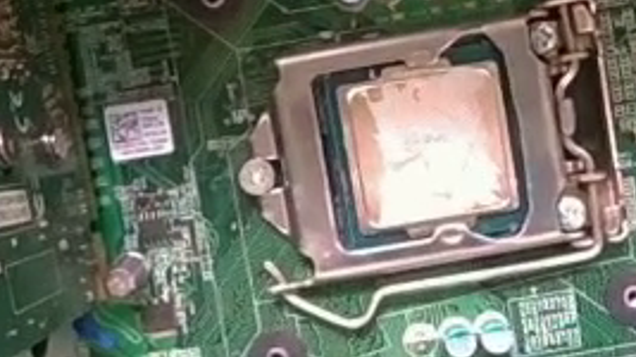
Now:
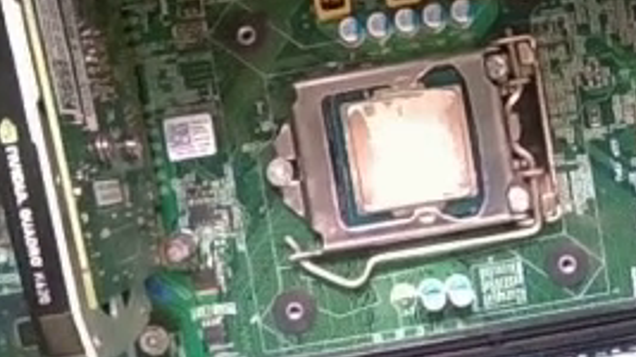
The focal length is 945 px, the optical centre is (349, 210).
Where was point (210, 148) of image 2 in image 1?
[167, 146]
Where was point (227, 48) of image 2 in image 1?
[187, 13]
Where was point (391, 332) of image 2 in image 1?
out of view
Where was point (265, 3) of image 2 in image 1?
out of view
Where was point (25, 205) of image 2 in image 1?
out of view
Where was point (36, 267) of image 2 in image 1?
out of view
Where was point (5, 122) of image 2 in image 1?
out of view
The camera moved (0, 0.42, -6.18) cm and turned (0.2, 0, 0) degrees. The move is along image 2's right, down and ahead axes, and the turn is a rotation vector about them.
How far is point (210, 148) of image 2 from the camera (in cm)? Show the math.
Same point in image 1: (167, 146)
Lens distortion: small
Without the rotation = (167, 146) rotated by (-0.2, 0, 0) degrees = (167, 149)
Parallax in x = 167 - 210 = -43 px
Pixels from centre = 167 - 349 = -182 px
Depth = (focal length × move right - pixels from centre × move ahead) / parallax = (945 × 0 - (-182) × (-6.18)) / (-43) = (0 - 1124.76) / (-43) = -1124.76 / (-43) = 26.2 cm
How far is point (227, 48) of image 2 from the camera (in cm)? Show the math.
Same point in image 1: (187, 13)
Lens distortion: small
Without the rotation = (187, 13) rotated by (-0.2, 0, 0) degrees = (187, 16)
Parallax in x = 187 - 227 = -40 px
Pixels from centre = 187 - 349 = -162 px
Depth = (focal length × move right - pixels from centre × move ahead) / parallax = (945 × 0 - (-162) × (-6.18)) / (-40) = (0 - 1001.16) / (-40) = -1001.16 / (-40) = 25.0 cm
